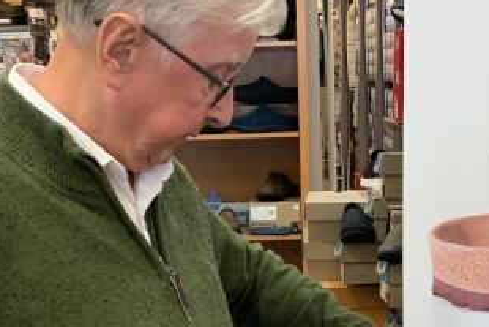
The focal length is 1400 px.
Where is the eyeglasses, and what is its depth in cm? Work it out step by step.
Location: (194, 65)
Endpoints: (97, 19), (231, 90)
Span in pixels = √((231 − 97)² + (90 − 19)²) = 152 px
Physical span ≈ 14.2 cm
Depth = focal length × physical span / span in pixels = 1400 × 14.2 / 152 = 130.8 cm
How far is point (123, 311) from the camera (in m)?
1.280
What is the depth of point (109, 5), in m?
1.237
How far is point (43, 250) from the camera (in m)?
1.243
